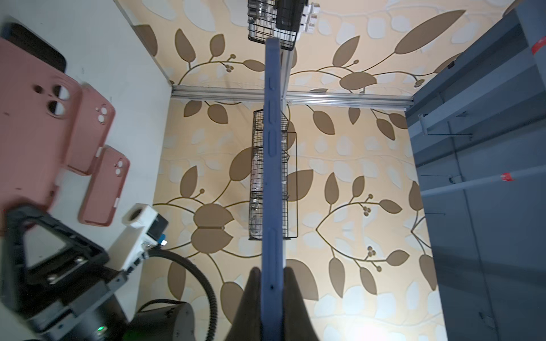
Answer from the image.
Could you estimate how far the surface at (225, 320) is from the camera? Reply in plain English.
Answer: The estimated depth of the surface at (225, 320) from the camera is 57.9 centimetres.
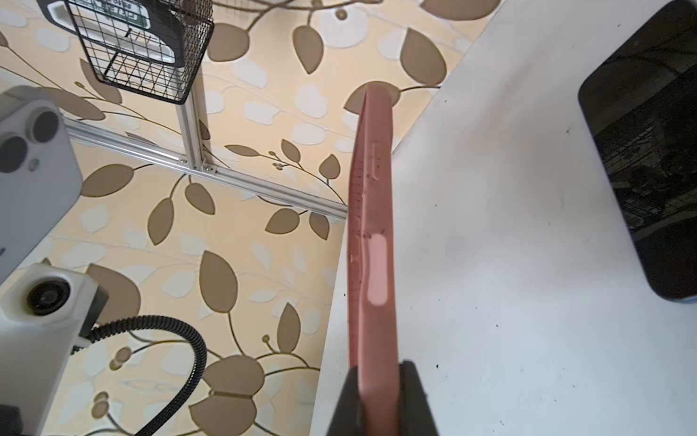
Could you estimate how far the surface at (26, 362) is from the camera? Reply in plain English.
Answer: The estimated depth of the surface at (26, 362) from the camera is 20.0 centimetres.
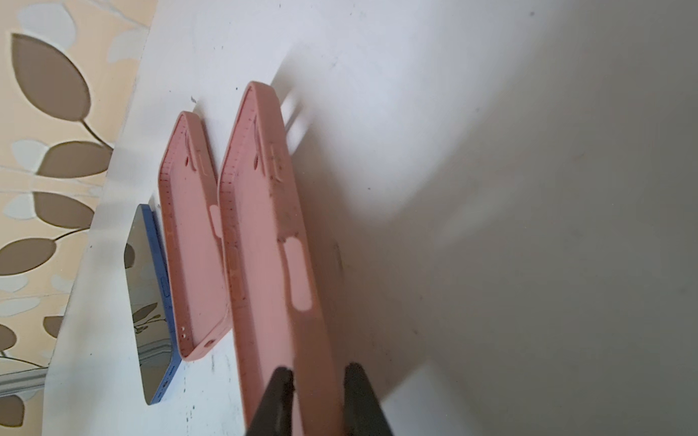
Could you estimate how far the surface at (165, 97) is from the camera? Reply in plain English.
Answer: The estimated depth of the surface at (165, 97) from the camera is 30.0 centimetres.
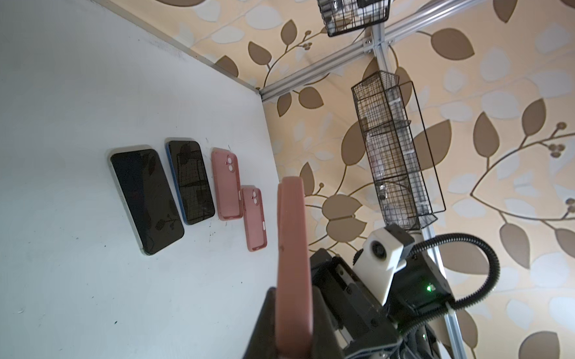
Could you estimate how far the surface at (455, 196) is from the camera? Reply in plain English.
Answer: The estimated depth of the surface at (455, 196) from the camera is 58.8 centimetres.
